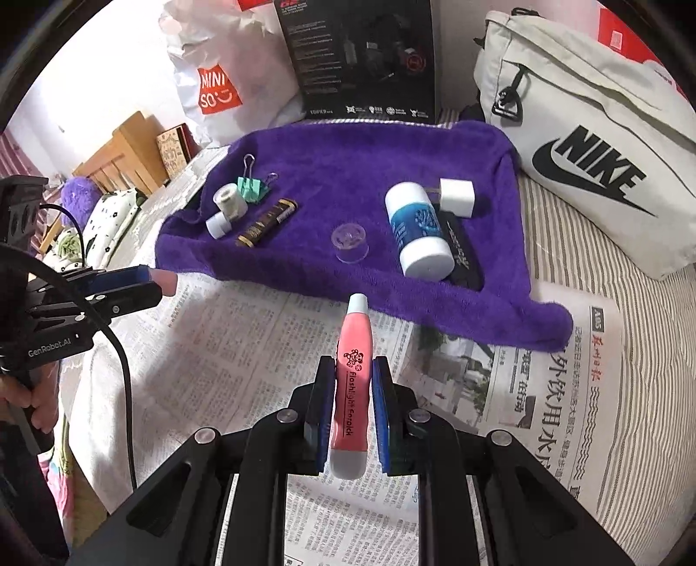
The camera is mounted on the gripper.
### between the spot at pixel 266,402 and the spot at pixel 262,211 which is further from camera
The spot at pixel 262,211 is further.

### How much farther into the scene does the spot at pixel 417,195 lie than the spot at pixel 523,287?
47mm farther.

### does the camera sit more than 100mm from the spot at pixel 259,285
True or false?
True.

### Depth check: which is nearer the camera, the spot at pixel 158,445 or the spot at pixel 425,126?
The spot at pixel 158,445 is in front.

